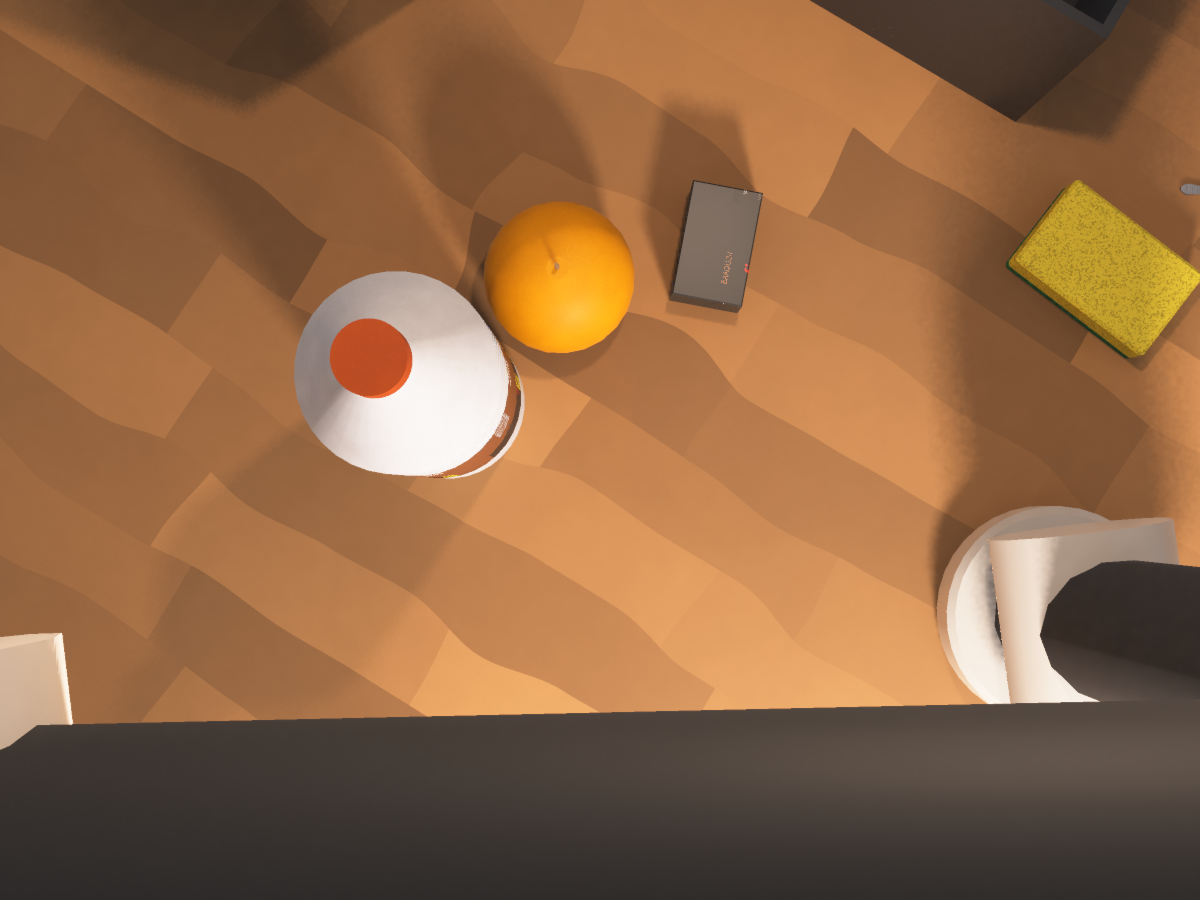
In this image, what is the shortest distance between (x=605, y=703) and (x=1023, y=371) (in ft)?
1.009

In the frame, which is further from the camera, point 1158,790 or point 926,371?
point 926,371

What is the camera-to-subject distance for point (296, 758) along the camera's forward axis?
31.7 centimetres

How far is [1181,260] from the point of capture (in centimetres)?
90.0

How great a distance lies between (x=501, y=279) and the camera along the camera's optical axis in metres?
0.863

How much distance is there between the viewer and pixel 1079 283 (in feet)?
2.953

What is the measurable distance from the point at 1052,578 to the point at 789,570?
175 mm

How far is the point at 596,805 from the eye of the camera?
0.294 metres

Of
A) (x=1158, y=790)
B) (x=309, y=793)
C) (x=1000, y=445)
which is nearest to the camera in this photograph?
(x=1158, y=790)

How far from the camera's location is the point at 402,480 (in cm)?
92.6

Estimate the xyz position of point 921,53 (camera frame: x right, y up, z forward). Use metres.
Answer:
(0.182, 0.225, 0.911)

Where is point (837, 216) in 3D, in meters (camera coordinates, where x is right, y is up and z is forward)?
(0.137, 0.135, 0.929)

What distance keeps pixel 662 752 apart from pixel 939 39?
2.176 ft

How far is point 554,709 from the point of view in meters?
0.922

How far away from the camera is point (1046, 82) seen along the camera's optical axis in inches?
33.44

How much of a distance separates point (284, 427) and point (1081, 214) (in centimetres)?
46.8

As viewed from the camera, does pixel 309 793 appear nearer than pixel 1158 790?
No

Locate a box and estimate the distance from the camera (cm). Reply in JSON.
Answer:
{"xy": [716, 246], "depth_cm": 89.5}
